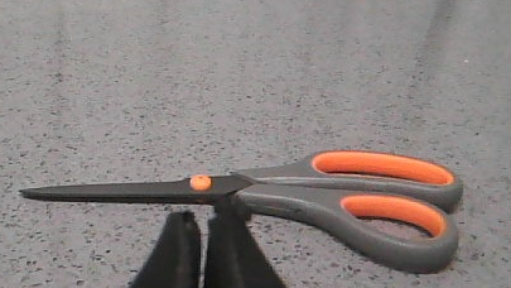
### Forward gap along the approach axis between gripper tips and the scissors @ (328, 190) (inches)?
6.1 inches.

### So is the scissors @ (328, 190) left of the fingers, or right of them?
Right.

